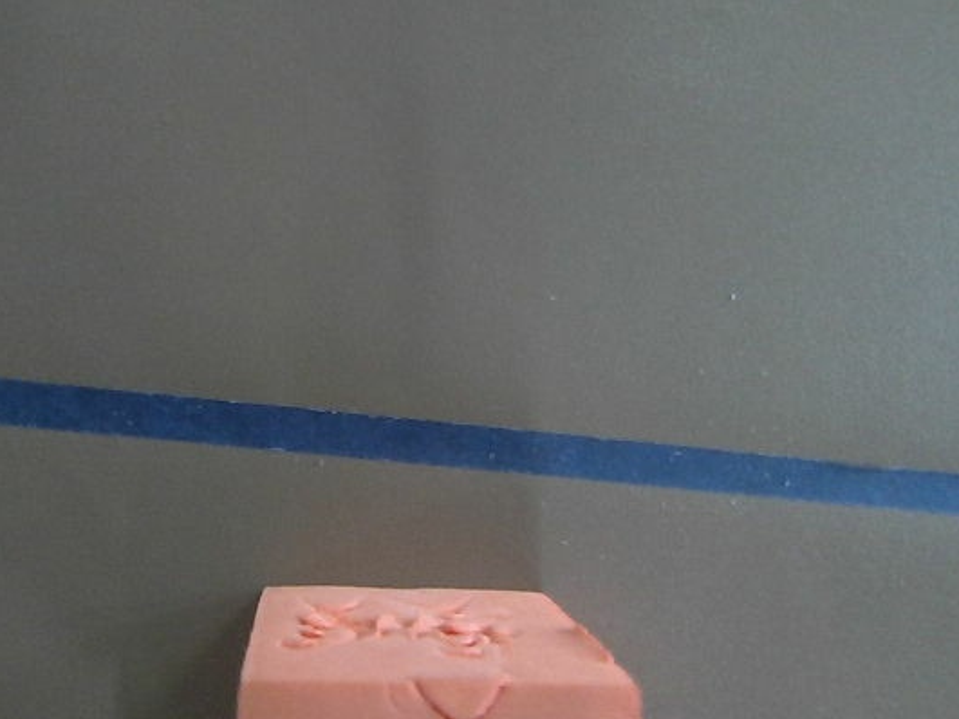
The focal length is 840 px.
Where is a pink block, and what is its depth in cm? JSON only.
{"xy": [351, 667], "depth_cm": 13.3}
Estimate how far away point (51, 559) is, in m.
0.176
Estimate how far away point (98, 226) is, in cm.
18.2
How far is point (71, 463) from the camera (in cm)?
17.8
